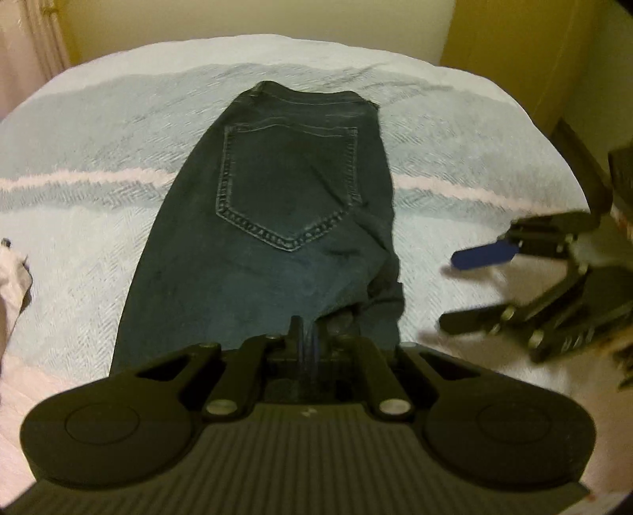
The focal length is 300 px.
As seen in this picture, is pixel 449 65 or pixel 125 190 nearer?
pixel 125 190

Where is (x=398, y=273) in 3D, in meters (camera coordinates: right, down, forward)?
(0.074, 0.007, 0.261)

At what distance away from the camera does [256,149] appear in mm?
320

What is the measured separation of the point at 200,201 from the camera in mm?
276

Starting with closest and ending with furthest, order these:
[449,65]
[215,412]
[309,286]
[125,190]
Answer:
1. [215,412]
2. [309,286]
3. [125,190]
4. [449,65]

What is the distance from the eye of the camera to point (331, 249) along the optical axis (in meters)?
0.26

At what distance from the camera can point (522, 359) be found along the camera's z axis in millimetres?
223

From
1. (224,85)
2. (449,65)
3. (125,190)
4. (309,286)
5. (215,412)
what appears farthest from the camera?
(449,65)

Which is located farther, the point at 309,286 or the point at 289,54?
the point at 289,54

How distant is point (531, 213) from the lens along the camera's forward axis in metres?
0.32

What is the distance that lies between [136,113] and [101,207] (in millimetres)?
228

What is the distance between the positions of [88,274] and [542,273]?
1.734 ft

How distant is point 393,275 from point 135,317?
232 millimetres

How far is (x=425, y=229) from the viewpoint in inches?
11.57

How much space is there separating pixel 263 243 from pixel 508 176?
0.36 meters

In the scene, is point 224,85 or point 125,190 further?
point 224,85

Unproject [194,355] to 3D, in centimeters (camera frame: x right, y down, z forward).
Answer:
(-4.0, 3.0, 8.8)

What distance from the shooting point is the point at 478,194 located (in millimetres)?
327

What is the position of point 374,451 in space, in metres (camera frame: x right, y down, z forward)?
(0.011, 0.037, 0.050)

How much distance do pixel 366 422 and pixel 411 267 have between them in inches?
8.90

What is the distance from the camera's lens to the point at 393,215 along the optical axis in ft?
0.97

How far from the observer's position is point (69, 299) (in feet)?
0.80

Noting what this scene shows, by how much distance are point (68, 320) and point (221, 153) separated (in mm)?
265
